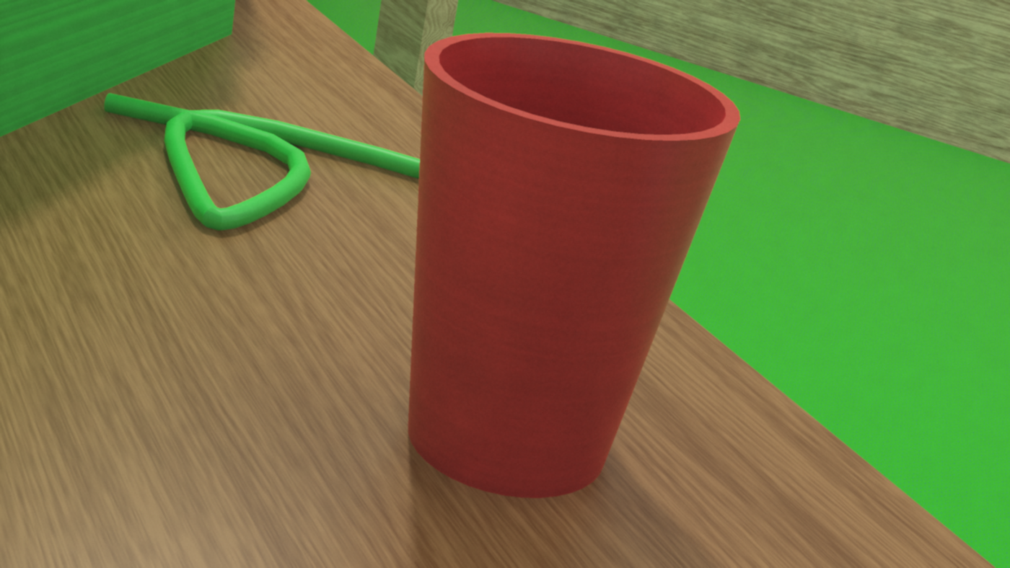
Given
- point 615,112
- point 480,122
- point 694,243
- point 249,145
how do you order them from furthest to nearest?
1. point 694,243
2. point 249,145
3. point 615,112
4. point 480,122

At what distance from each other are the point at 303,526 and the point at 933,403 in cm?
203.4

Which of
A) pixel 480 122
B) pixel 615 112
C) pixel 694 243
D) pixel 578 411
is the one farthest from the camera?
pixel 694 243

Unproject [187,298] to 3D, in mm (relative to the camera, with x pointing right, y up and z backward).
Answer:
(-82, -4, -358)

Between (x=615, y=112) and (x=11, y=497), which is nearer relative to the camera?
(x=11, y=497)

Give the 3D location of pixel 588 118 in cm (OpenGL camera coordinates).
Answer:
(1.9, 3.8, -31.9)

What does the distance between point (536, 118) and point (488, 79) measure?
0.05 meters

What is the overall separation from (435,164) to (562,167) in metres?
0.03

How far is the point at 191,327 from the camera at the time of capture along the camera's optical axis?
345mm

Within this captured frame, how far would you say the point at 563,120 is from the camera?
320mm

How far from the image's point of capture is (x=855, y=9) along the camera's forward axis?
359.8cm

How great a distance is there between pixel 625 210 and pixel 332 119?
0.847 feet

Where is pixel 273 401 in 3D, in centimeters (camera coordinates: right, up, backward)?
(-5.3, -2.7, -32.0)

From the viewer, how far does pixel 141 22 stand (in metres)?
0.50

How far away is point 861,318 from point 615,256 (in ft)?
7.36

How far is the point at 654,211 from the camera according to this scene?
27.0cm

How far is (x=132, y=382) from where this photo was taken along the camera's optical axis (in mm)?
316

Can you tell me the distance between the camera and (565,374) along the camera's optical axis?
286mm

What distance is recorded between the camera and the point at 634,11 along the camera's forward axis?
389.8 cm

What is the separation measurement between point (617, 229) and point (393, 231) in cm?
16.3

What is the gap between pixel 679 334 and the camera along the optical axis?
0.39 meters

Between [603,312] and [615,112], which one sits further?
[615,112]
